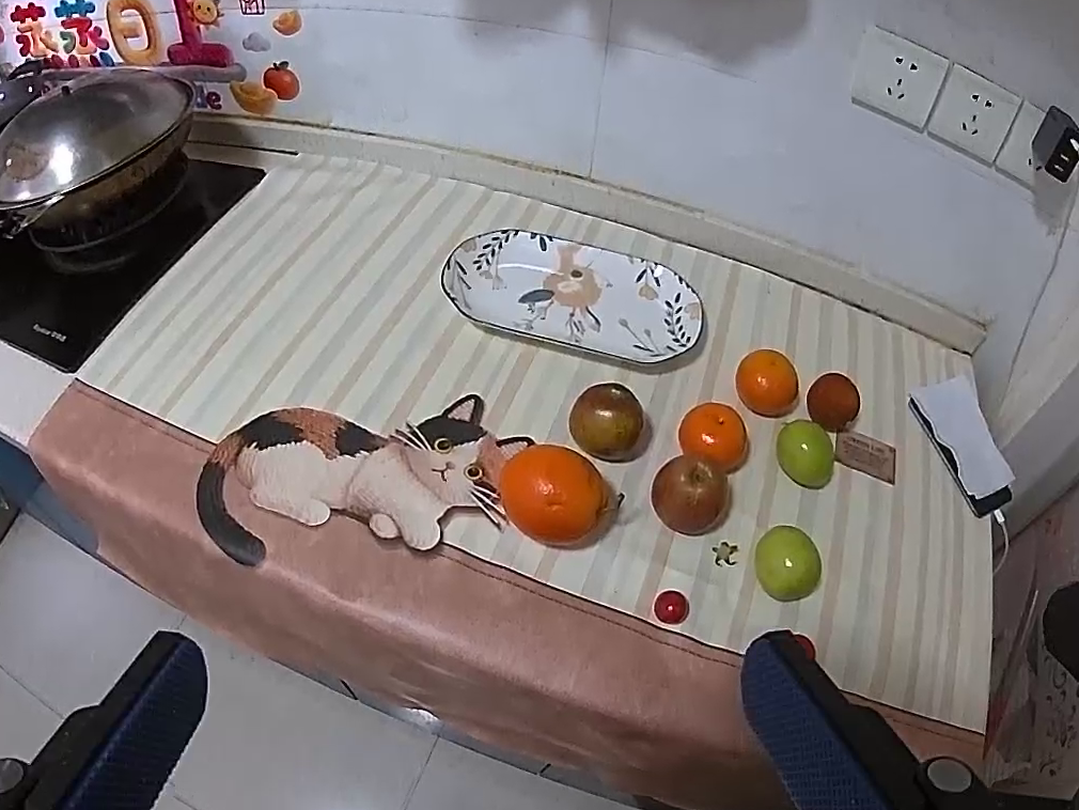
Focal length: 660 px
(1) Between the floral plate at <533, 285> and the green apple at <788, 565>, which one is actually bigger?
Solution: the floral plate
(2) Looking at the green apple, would the floral plate at <533, 285> have to come closer to the camera or go farther from it to end up there?
Solution: closer
(3) Is the big orange at <558, 497> located up or down from the floral plate at <533, 285>, as seen in the picture?
Solution: down
(4) If the robot picked up the big orange at <558, 497>, which horizontal direction would it need to carry it to reach the green apple?
Solution: right
(5) Given that the floral plate at <533, 285> won't move, must the green apple go left or right to reach it?
Solution: left
(6) Would the big orange at <558, 497> turn out too wide for fingers spreading to 6in? Return a boolean.
Solution: false
(7) in the picture, is the green apple down or up relative to the floral plate at <533, 285>?
Solution: down
